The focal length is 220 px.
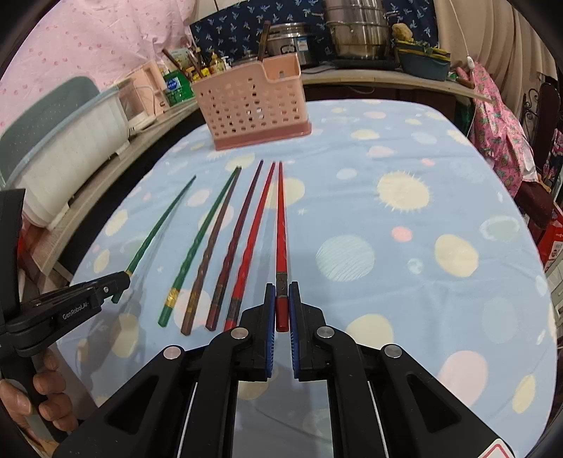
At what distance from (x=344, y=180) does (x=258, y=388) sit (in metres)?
0.224

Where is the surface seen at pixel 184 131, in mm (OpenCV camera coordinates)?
(-311, -331, 580)

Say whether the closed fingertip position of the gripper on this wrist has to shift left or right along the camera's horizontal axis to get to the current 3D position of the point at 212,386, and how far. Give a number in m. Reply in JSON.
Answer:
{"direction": "left", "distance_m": 0.021}

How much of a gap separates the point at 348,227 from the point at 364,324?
3.59 inches

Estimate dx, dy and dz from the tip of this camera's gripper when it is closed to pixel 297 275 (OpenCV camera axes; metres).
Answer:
(0.011, -0.005, 0.047)

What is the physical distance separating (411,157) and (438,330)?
22.5 cm

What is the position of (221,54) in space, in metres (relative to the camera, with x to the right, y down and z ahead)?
(-0.389, -1.152, 0.974)

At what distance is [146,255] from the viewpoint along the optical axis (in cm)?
23.8

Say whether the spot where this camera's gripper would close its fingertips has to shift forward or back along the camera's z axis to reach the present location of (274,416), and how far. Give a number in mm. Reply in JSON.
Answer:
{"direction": "back", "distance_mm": 22}

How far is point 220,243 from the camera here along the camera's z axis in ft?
0.720

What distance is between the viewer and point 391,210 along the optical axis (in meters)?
0.196

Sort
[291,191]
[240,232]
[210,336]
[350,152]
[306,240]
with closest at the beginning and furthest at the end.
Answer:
[210,336]
[306,240]
[240,232]
[291,191]
[350,152]

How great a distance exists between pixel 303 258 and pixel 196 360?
0.437ft

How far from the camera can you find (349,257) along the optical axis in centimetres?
17.6

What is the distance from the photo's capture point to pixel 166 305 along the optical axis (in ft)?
0.591

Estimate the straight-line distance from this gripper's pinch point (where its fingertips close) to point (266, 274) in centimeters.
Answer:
5.7

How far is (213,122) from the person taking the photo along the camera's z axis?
1.132 feet

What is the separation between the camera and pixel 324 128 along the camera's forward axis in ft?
1.133

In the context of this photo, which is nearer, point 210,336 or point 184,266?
point 210,336

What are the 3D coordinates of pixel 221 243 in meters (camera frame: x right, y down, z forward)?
(-0.064, 0.007, 0.219)

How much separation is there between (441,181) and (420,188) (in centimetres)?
3.8

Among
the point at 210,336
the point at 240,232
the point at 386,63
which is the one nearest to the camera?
the point at 210,336

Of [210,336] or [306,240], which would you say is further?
[306,240]

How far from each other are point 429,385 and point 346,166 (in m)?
0.255

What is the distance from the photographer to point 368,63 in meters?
0.625

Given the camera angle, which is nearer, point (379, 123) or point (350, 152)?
point (350, 152)

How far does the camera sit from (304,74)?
26.49 inches
